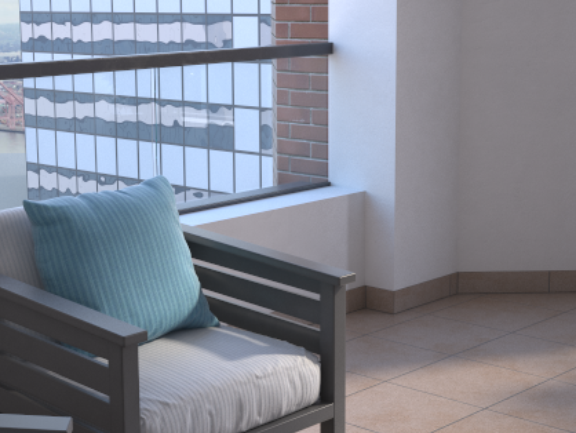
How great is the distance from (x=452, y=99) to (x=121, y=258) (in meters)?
2.38

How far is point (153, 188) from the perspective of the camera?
337 cm

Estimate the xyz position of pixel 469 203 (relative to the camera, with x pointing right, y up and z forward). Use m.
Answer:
(0.78, 0.06, 5.30)

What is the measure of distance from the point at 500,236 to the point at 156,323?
2.50 metres

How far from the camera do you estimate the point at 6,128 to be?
12.9 feet

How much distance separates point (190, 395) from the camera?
9.54ft

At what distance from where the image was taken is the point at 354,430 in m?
3.75

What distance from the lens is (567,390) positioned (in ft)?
13.5

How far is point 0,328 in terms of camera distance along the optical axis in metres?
3.01

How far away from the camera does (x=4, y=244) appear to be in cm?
315

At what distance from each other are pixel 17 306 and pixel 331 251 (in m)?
2.16

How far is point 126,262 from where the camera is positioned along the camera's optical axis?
3.16m

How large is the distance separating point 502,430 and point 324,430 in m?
0.71

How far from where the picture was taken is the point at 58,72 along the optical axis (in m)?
4.04

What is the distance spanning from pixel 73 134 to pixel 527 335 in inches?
75.0

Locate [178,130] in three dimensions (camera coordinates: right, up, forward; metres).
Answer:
(-0.41, 0.32, 4.50)

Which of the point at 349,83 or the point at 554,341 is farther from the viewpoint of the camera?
the point at 349,83

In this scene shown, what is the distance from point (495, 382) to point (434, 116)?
52.3 inches

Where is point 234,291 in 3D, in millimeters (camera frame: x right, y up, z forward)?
(-154, -216, 3517)
